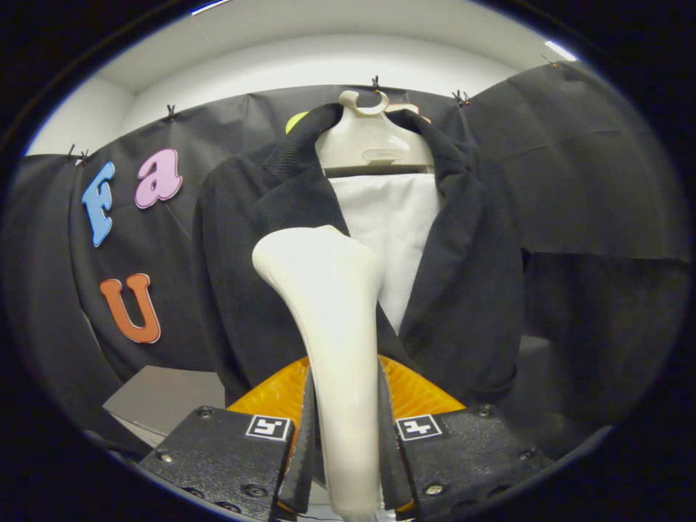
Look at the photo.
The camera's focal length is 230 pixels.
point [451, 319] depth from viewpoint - 219 millimeters
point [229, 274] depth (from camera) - 209 millimeters
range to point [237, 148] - 593 millimeters
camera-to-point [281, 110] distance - 597 millimeters
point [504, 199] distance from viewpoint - 242 millimeters
